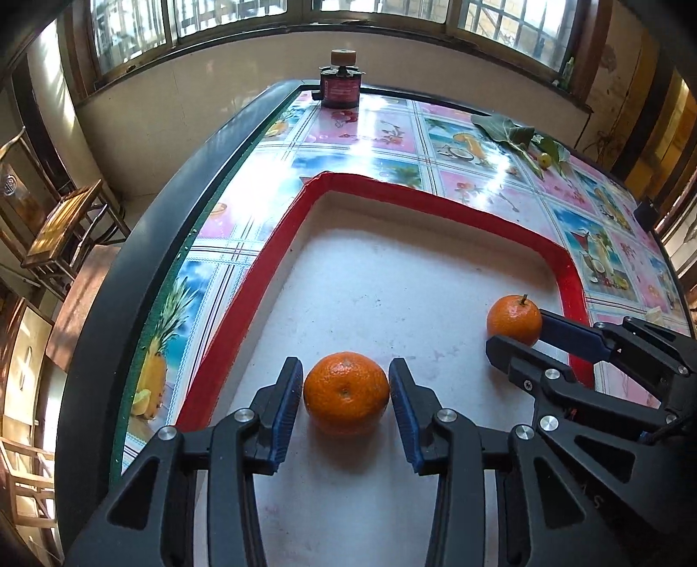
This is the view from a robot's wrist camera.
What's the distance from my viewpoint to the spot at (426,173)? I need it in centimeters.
22.3 cm

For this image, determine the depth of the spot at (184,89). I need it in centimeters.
76.5 cm

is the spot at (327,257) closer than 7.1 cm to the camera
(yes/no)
No

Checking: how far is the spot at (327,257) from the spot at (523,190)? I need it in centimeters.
23.4 cm

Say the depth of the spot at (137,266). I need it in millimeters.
151 mm

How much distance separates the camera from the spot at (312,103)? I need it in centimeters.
30.9 cm

